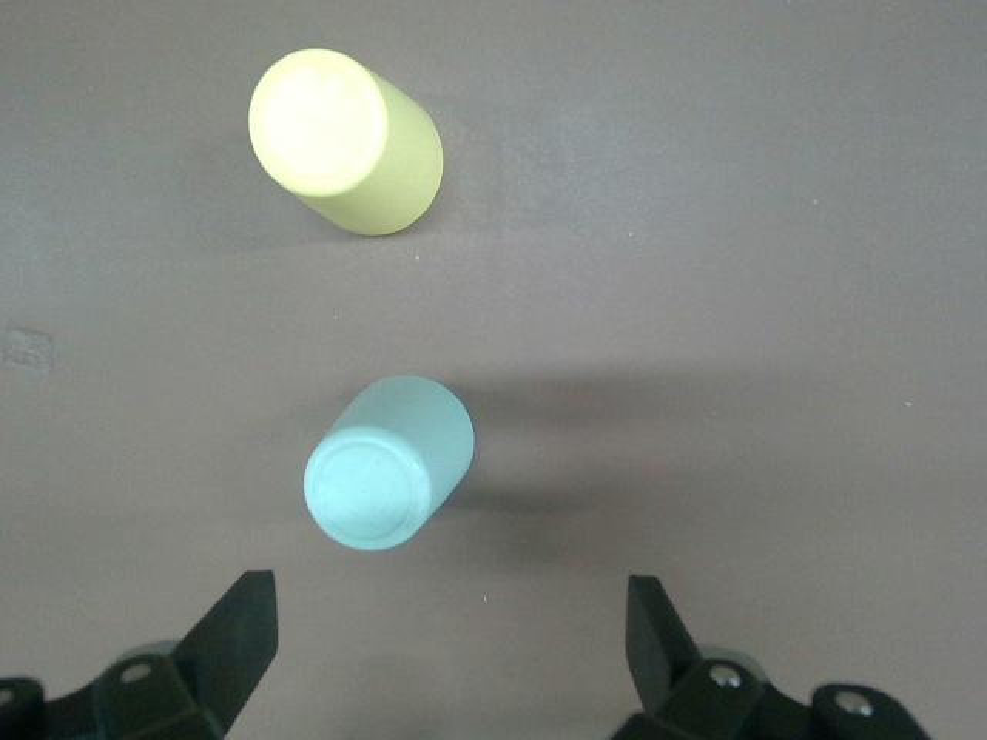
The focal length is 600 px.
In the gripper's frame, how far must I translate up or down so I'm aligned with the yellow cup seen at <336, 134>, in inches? It's 5.7 in up in the gripper's frame.
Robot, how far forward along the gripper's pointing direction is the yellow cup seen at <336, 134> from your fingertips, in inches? I'd say 3.5 in.
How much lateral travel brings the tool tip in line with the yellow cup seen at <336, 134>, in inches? 2.0 in left, more or less.
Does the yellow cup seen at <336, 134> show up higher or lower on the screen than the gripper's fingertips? In the camera image, the yellow cup seen at <336, 134> appears higher than the gripper's fingertips.
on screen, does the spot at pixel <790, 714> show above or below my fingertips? The spot at pixel <790, 714> appears below the fingertips in the picture.
